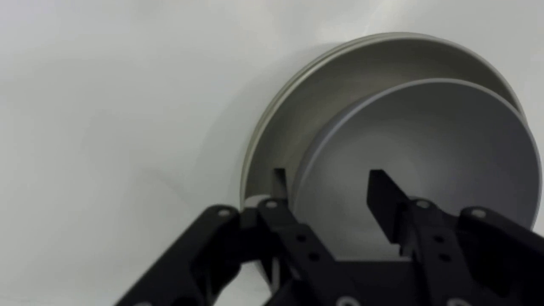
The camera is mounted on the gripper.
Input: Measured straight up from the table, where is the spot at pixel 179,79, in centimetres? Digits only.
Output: 0
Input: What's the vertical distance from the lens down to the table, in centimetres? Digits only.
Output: 25
